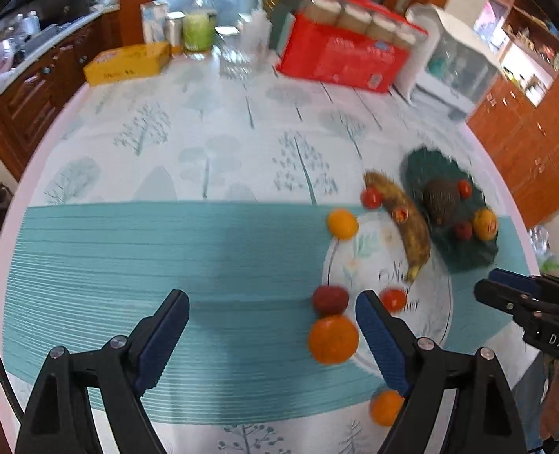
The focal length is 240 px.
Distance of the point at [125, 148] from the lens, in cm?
27.2 centimetres
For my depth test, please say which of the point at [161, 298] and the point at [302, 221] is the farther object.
The point at [302, 221]
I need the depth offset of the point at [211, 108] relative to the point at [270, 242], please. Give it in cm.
8.9 centimetres
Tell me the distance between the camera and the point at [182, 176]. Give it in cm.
26.7 centimetres
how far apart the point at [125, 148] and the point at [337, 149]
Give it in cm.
30.9 centimetres
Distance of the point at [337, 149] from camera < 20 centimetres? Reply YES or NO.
NO
